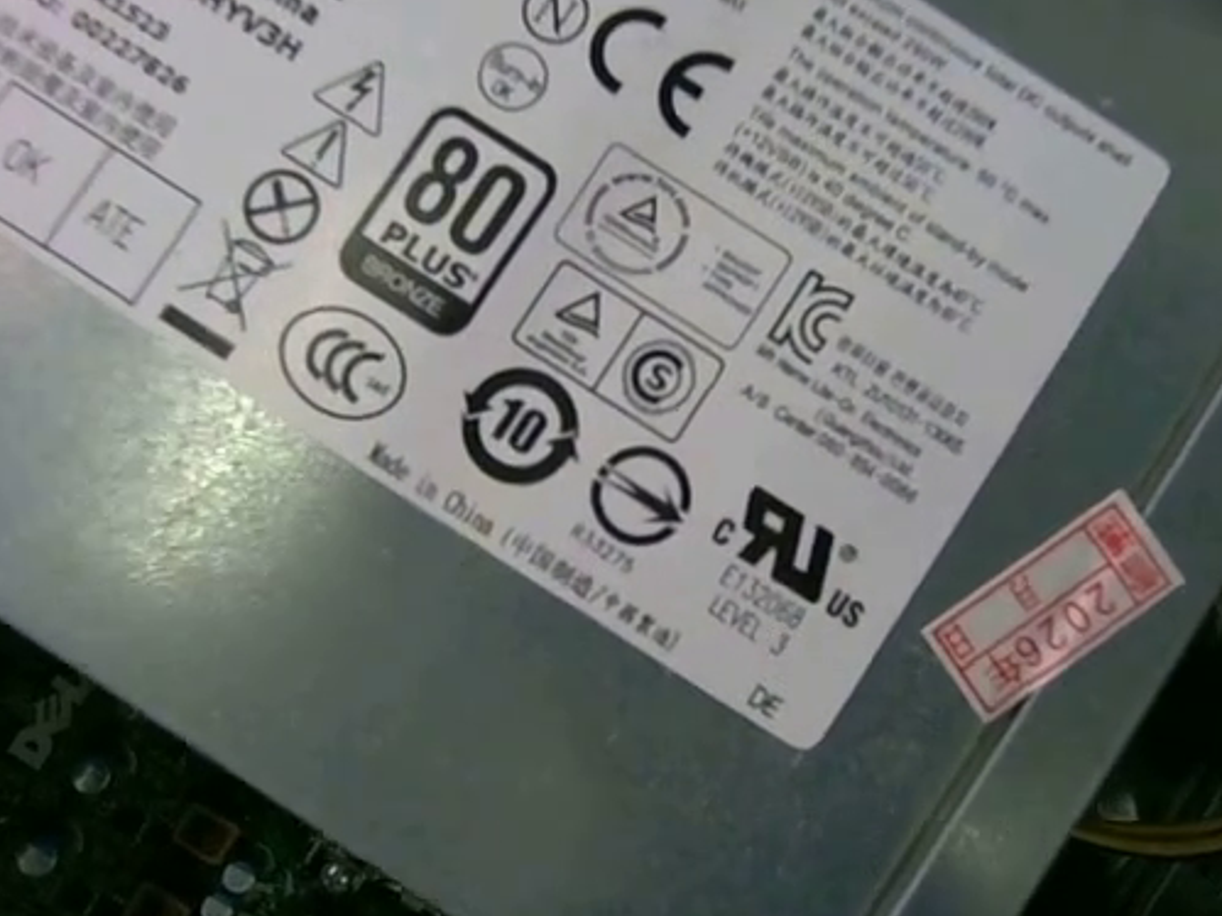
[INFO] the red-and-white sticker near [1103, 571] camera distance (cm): 5.9
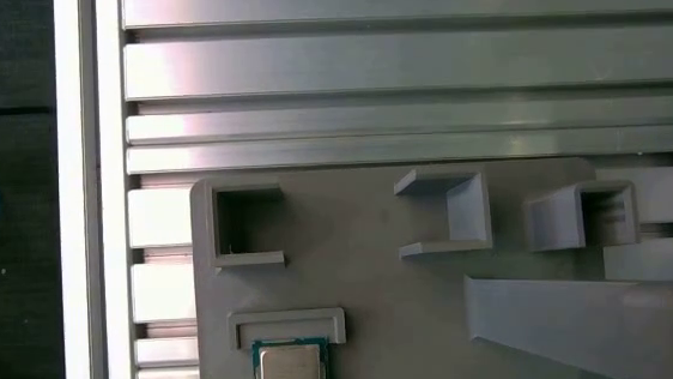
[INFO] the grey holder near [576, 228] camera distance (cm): 21.2
